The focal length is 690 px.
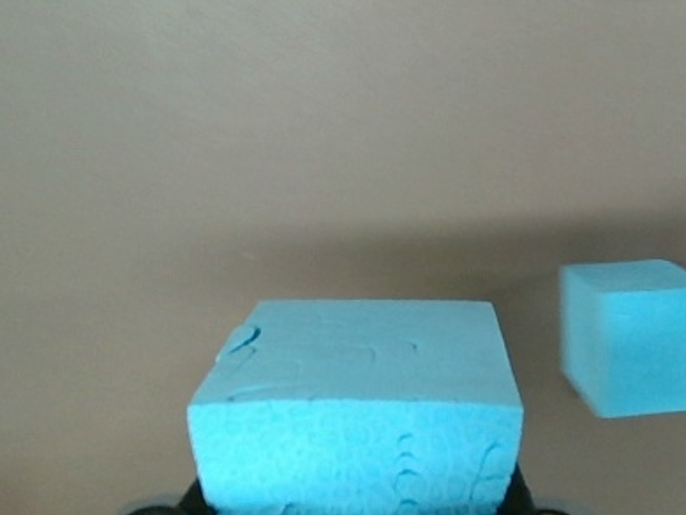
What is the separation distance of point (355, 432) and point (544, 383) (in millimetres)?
282

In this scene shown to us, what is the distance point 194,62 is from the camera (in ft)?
1.14

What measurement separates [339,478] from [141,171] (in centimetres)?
26.7

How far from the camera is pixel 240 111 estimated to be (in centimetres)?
35.2

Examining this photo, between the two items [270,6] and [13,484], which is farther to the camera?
[13,484]

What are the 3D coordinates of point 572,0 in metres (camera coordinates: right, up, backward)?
(0.119, 0.133, -0.336)

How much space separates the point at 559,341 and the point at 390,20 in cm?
19.8

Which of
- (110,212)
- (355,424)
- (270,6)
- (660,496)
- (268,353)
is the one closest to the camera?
(355,424)

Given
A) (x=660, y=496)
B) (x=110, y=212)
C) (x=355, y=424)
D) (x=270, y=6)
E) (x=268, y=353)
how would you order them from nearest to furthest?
(x=355, y=424)
(x=268, y=353)
(x=270, y=6)
(x=110, y=212)
(x=660, y=496)

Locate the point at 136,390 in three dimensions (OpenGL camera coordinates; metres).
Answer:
(-0.110, -0.071, -0.386)

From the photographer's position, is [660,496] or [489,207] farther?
[660,496]

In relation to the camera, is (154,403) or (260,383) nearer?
(260,383)

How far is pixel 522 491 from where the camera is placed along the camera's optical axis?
129 millimetres

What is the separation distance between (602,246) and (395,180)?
0.12 m

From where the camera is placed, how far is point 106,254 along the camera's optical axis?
1.213 feet

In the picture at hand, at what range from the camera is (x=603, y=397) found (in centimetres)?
31.6

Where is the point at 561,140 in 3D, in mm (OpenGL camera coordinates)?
(117, 63, -352)

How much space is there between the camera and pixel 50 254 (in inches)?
14.58

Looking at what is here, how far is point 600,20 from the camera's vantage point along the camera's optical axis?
0.34 meters

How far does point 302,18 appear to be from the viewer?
341mm

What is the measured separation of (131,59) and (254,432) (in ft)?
0.89

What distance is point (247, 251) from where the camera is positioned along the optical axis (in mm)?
368

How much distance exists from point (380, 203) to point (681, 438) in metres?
0.22
